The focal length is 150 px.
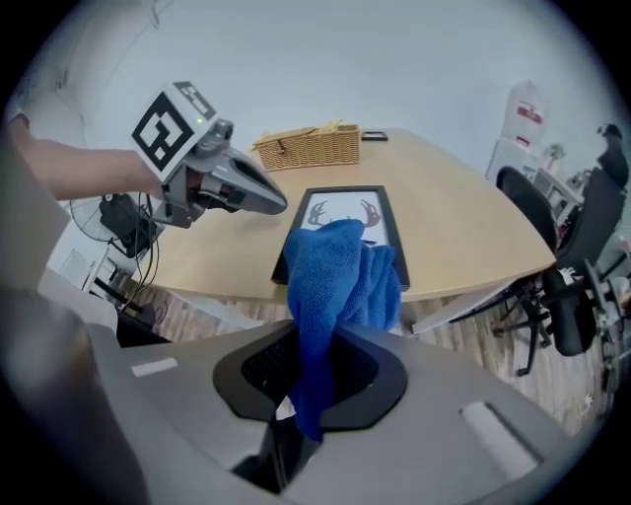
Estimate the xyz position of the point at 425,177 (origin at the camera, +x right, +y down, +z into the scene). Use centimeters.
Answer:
(26.0, -16.8, 28.3)

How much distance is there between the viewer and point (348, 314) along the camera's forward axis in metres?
0.100

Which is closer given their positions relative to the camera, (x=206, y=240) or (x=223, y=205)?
(x=223, y=205)

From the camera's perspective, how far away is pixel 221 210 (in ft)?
1.137

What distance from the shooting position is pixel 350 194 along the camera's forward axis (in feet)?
0.861

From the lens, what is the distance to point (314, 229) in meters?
0.218

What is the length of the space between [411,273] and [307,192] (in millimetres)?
230

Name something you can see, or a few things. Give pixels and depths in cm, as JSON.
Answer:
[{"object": "blue cloth", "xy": [340, 271], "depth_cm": 10.0}]

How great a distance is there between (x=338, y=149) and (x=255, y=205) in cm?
30.9

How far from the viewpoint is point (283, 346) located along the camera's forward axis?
3.03 inches

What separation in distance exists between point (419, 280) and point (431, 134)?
1129 millimetres

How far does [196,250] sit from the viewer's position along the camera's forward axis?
26.1cm

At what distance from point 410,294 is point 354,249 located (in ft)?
0.308

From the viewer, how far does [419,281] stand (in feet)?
0.482

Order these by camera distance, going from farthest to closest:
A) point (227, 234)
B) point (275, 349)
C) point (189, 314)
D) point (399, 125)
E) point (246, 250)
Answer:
point (189, 314) → point (399, 125) → point (227, 234) → point (246, 250) → point (275, 349)

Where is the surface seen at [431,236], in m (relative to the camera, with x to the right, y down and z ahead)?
(0.167, -0.018, 0.181)

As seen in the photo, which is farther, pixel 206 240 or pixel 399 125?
pixel 399 125

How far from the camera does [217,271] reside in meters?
0.212
